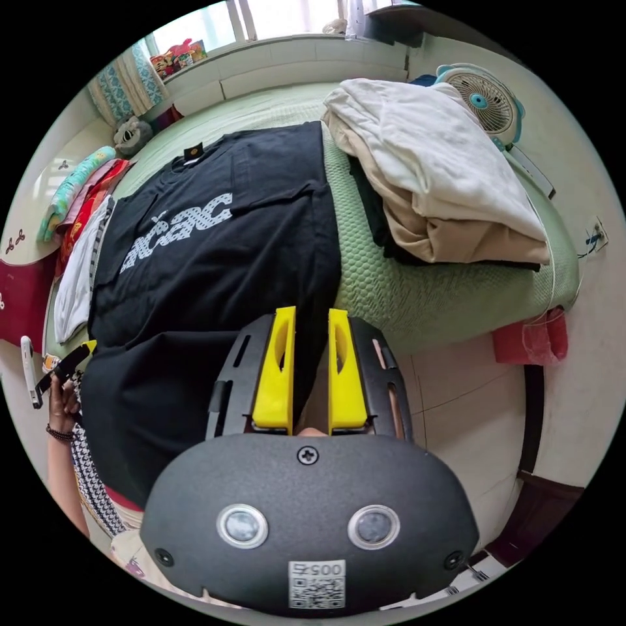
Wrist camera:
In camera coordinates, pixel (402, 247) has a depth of 4.4 inches.
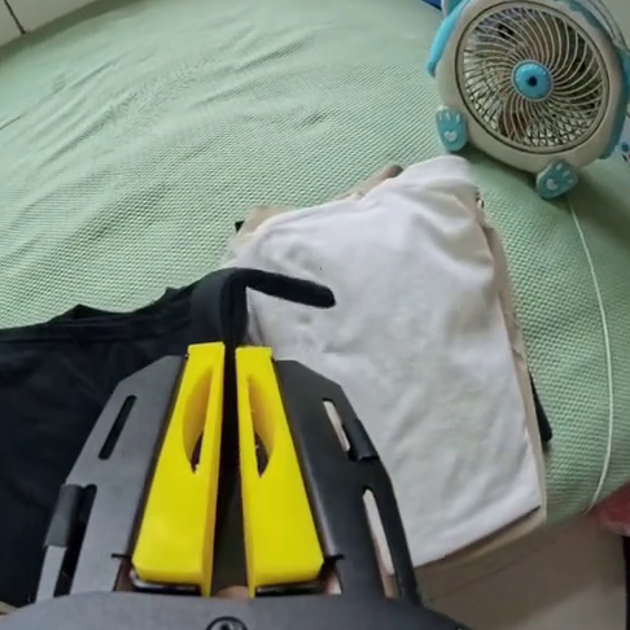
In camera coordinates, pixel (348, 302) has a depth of 10.2 inches.
